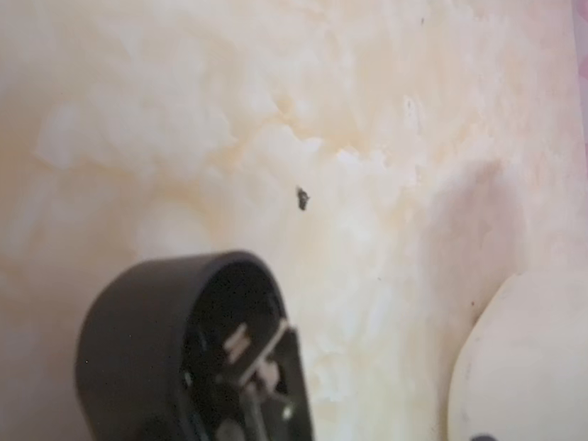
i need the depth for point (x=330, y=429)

Approx. 0.155 m

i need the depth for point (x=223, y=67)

Approx. 0.127 m

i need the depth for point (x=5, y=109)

Approx. 0.087 m

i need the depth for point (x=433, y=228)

Approx. 0.222 m

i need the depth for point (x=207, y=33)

Approx. 0.123 m

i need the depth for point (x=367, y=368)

Approx. 0.174 m

